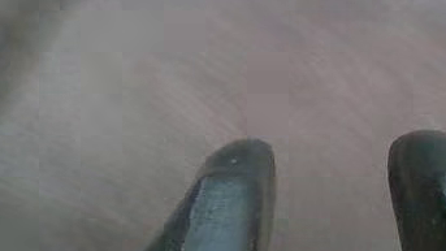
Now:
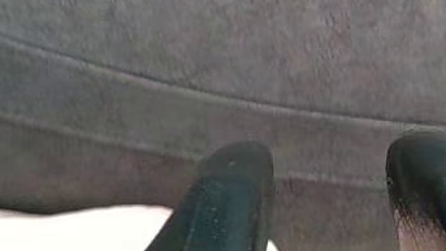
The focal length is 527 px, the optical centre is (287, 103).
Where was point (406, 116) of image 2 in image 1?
out of view
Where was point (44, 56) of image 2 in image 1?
hidden
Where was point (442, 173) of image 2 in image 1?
on the gripper
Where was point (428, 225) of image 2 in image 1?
on the gripper
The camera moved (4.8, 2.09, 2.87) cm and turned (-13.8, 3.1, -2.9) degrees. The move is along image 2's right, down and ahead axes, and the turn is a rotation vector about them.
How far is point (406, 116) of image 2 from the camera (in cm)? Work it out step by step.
In image 1: out of view, so can't triangulate
Estimated depth ≈ 25.3 cm
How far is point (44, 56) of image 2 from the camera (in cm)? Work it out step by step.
In image 1: hidden, so can't triangulate
Estimated depth ≈ 23.1 cm
